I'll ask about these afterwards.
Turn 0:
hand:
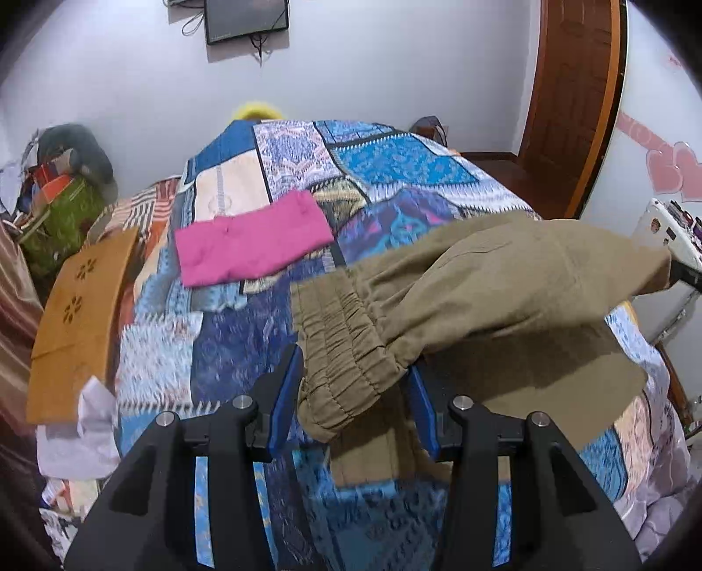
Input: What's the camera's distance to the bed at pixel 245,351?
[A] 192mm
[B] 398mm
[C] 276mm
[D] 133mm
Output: [C] 276mm
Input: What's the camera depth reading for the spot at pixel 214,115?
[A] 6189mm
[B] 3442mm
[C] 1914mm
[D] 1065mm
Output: [D] 1065mm
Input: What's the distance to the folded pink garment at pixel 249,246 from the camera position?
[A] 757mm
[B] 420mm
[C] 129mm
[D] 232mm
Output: [B] 420mm
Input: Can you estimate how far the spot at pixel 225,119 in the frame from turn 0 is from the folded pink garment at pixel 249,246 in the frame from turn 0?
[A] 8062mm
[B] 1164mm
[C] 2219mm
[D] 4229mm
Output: [B] 1164mm
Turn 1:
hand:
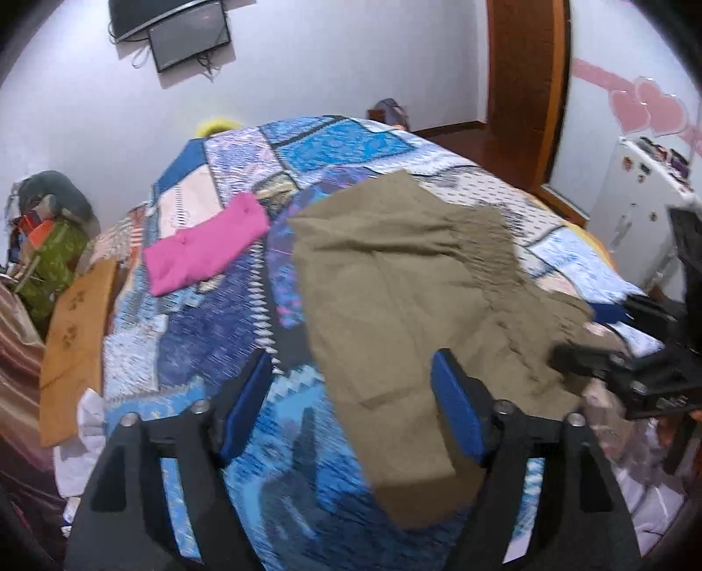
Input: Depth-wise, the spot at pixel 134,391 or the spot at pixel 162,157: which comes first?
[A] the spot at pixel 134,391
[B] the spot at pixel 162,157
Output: [A] the spot at pixel 134,391
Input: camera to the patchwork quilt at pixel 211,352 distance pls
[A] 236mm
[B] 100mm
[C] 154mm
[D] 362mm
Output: [A] 236mm
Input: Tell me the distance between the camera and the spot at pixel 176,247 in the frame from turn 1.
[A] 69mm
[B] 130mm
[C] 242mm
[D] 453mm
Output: [D] 453mm
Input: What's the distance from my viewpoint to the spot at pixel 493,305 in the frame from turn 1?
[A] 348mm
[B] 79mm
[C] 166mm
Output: [C] 166mm
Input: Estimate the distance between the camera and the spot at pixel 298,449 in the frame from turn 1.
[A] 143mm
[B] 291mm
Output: [A] 143mm
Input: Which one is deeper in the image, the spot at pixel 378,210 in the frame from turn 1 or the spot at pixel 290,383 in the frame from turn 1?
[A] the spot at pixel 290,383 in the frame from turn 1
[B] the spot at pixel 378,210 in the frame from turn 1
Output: [B] the spot at pixel 378,210 in the frame from turn 1
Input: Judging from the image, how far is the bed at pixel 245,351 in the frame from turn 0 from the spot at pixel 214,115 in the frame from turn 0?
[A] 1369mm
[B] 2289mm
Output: [A] 1369mm
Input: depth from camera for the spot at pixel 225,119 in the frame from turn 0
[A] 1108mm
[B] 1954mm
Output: [A] 1108mm
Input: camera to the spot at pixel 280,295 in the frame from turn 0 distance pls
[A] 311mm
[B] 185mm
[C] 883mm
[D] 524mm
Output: [A] 311mm
